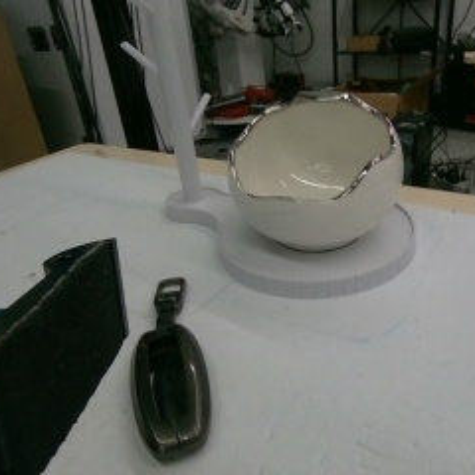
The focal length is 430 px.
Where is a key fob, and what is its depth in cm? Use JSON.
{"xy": [171, 380], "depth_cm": 23.4}
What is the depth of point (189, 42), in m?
2.291
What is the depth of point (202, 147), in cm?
244.0
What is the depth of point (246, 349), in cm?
26.8
